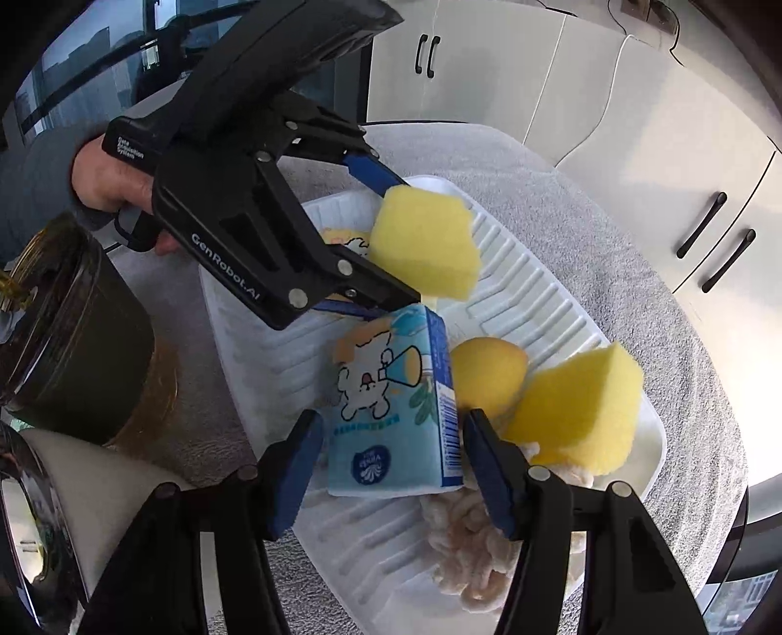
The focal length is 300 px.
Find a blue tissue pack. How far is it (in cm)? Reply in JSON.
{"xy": [395, 424], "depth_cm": 10.4}
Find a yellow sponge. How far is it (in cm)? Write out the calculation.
Location: (422, 241)
Edge pixels: (372, 230), (479, 255)
Size in pixels = √((479 − 372)² + (255 − 230)²) = 110 px
Actual size ≈ 5.7 cm
Distance = focal length × actual size ÷ size in pixels = 300 × 5.7 ÷ 110 = 15.5 cm
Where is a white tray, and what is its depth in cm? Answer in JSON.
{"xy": [370, 552], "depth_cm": 11.4}
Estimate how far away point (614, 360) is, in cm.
10.2
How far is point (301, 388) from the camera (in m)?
0.152
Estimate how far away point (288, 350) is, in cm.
16.2
